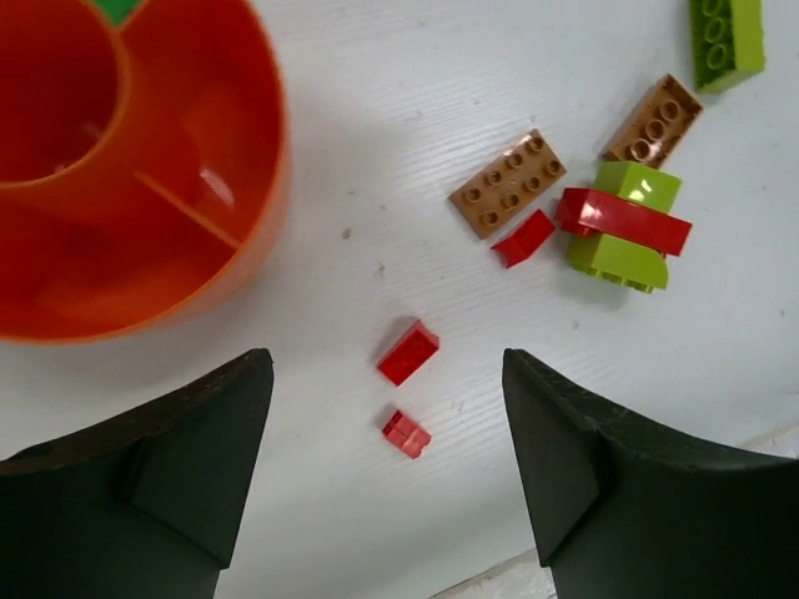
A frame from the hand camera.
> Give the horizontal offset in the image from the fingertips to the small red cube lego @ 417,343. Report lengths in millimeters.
14 mm right
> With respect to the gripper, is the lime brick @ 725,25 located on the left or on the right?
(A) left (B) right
B
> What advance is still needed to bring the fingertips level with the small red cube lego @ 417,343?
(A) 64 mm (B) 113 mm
A
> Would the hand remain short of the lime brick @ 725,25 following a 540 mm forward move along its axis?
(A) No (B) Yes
A
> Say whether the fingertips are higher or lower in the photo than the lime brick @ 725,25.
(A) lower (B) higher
A
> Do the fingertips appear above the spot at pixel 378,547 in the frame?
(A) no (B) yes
B
